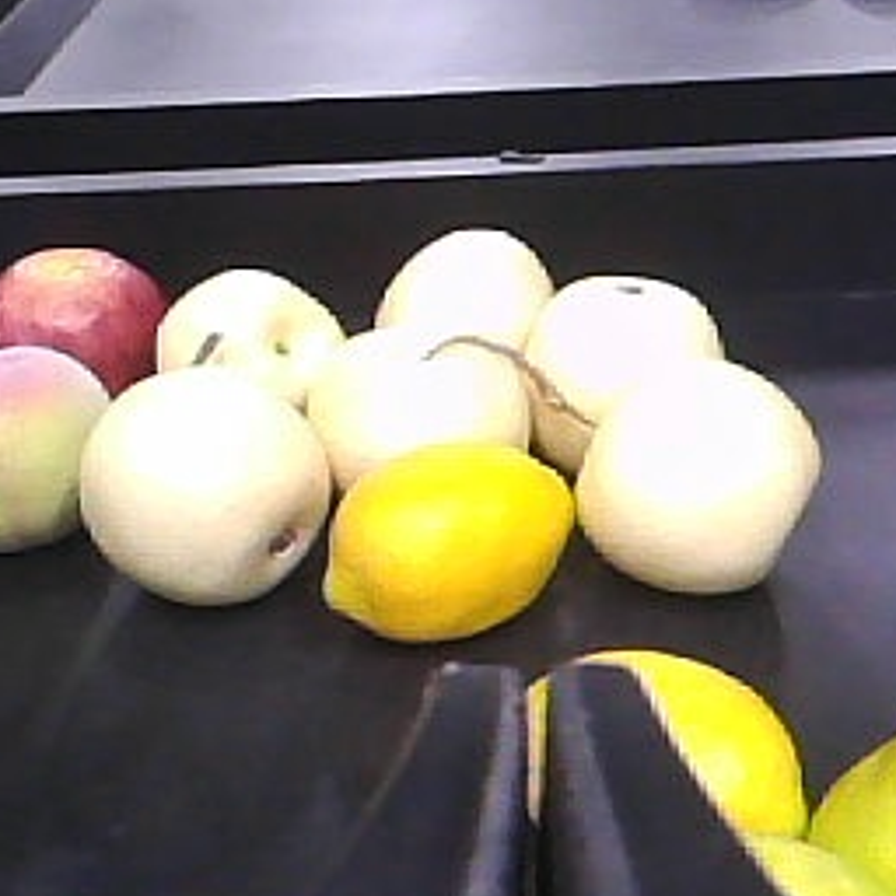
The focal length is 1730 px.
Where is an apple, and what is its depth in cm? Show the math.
Pixel: (204, 470)
Edge pixels: (118, 399), (288, 570)
Size in the image = √((288 − 118)² + (570 − 399)²) = 241 px
Real size ≈ 8.5 cm
Depth = focal length × real size ÷ size in the image = 1730 × 8.5 ÷ 241 = 61.0 cm
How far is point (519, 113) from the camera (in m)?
0.910
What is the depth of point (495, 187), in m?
0.813
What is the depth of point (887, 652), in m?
0.577
